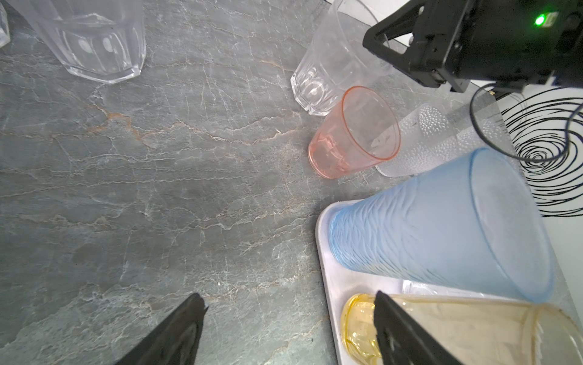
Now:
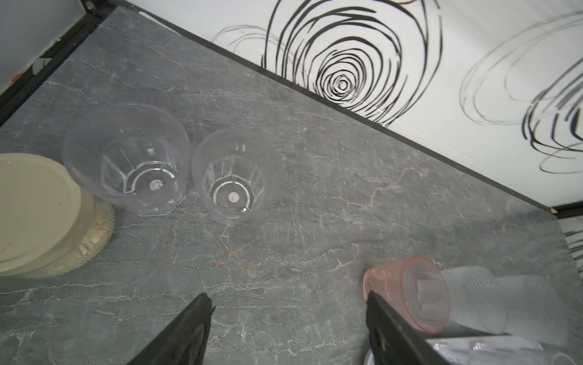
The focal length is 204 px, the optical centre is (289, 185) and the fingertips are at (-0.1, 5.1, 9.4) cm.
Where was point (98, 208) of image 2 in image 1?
out of view
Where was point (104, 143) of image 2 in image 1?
out of view
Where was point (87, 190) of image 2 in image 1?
out of view
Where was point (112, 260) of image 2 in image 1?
out of view
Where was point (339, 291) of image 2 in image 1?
[281, 160]
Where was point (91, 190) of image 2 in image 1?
out of view
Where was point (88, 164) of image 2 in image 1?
out of view
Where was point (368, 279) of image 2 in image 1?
[314, 146]
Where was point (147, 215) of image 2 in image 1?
out of view
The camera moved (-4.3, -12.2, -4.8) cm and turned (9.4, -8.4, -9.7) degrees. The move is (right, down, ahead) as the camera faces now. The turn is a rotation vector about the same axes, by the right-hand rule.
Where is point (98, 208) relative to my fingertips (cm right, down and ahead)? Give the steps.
In image 1: out of view, so can't triangulate
Estimated depth ~ 18.0 cm
Right of the camera = (x - centre x) * depth / focal length = (98 - 289) * 18.0 / 204 = -16.9 cm
Down from the camera = (y - centre y) * depth / focal length = (208 - 185) * 18.0 / 204 = 2.0 cm
Offset = (right, down, depth) - fingertips = (-16.9, 2.0, 18.0) - (-0.1, 5.1, 9.4) = (-16.8, -3.1, 8.6) cm
Would closing now pinch that exact spot? no
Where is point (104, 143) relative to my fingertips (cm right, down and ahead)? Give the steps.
In image 1: out of view, so can't triangulate
Estimated depth ~ 18.2 cm
Right of the camera ~ -16.5 cm
Down from the camera ~ -3.5 cm
Offset = (right, down, depth) - fingertips = (-16.5, -3.5, 18.2) - (-0.1, 5.1, 9.4) = (-16.4, -8.6, 8.8) cm
Would closing now pinch that exact spot? no
